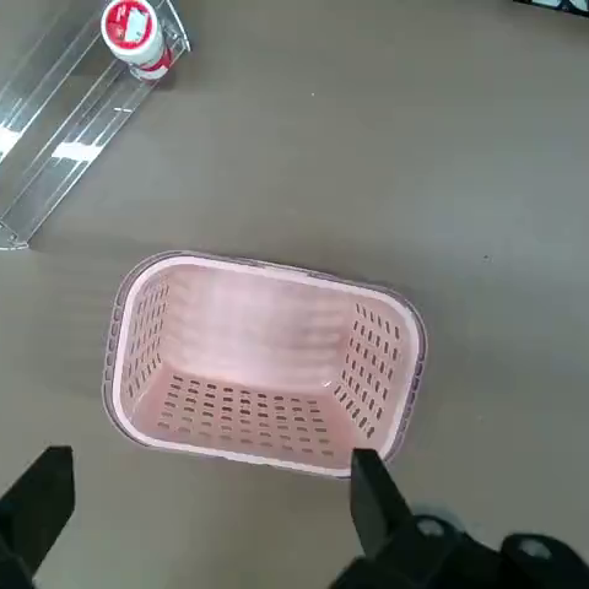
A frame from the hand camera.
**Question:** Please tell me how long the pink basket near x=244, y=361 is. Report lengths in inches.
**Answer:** 11.8

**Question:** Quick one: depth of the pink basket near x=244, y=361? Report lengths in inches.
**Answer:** 24.7

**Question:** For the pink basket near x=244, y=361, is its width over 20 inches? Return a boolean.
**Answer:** false

